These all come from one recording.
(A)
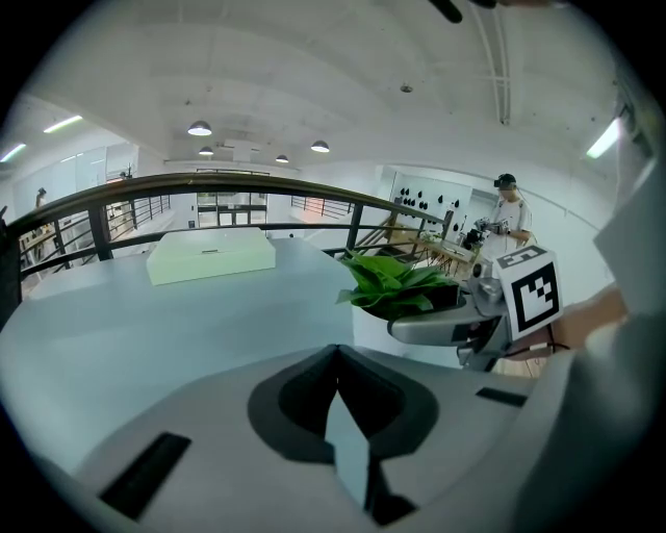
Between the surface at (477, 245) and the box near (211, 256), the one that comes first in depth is the box near (211, 256).
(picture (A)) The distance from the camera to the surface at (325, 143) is 3.6m.
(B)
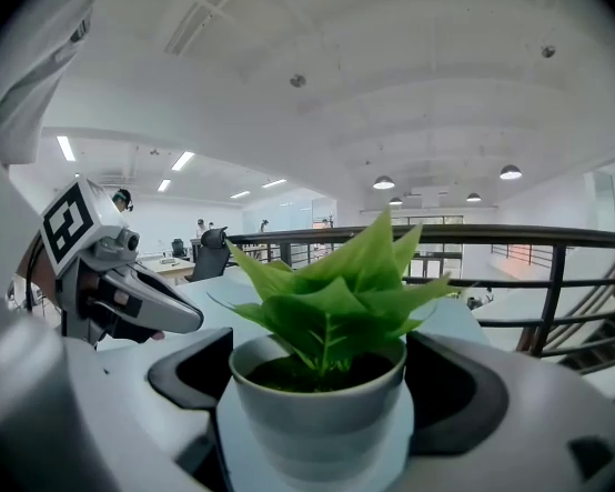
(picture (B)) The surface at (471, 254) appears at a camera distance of 4.9m.
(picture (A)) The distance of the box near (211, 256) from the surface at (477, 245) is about 6.0m.
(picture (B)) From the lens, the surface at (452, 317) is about 0.3m away.
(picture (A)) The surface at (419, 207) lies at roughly 4.8m from the camera.
